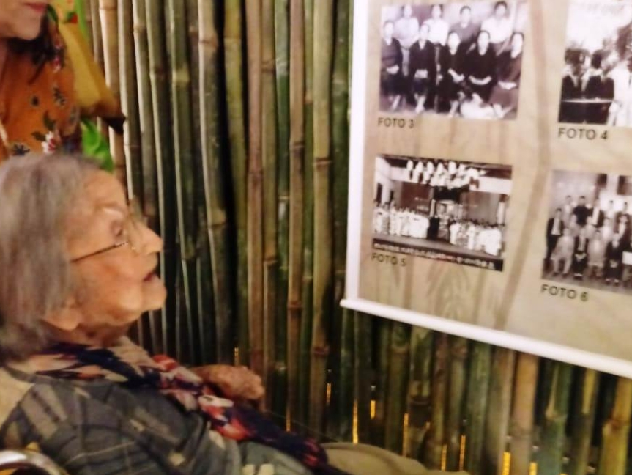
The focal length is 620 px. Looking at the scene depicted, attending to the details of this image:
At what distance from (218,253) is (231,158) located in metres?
0.27

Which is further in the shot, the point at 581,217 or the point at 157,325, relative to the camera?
the point at 157,325

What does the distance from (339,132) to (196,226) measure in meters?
0.55

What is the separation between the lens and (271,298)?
170 cm

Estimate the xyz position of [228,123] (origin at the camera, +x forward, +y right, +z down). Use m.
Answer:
(1.65, -0.23, -0.30)

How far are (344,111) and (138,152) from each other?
70cm

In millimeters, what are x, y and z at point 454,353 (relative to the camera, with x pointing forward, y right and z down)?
(1460, 328, 275)

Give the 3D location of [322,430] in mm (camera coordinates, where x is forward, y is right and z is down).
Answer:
(1723, 18, 538)

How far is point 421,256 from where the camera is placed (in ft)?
4.59

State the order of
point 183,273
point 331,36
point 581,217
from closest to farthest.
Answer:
point 581,217 < point 331,36 < point 183,273

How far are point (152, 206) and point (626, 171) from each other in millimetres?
1258

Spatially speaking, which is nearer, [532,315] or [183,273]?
[532,315]

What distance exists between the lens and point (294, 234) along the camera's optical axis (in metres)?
1.60

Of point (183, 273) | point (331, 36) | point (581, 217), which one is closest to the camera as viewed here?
point (581, 217)

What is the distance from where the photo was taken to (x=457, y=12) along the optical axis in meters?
1.23

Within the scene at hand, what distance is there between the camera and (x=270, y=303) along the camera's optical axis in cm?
170

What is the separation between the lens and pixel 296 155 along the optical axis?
1.54 meters

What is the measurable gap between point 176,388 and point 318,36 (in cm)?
84

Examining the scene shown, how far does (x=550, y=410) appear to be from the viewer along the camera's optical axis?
1.36 m

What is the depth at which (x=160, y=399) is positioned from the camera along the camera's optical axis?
106 centimetres

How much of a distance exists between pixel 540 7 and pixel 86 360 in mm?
1023

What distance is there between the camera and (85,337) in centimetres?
108

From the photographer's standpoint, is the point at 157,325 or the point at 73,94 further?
the point at 157,325
